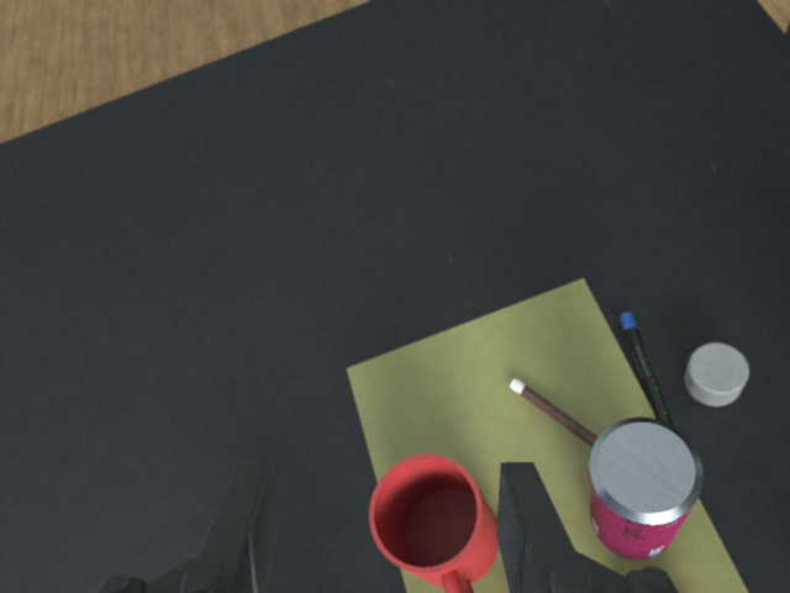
Q: how far left or right do the fingers have to go to be in line with the pen at (x=554, y=412)
No need to be exact.
A: Right by 12 cm.
Q: how much left or right till im lined up with the cylinder at (x=716, y=373)
No need to be exact.
A: Right by 22 cm.
Q: What's the approach-axis offset to pixel (x=285, y=582) from the fingertips? No need to be exact.
A: About 25 cm.
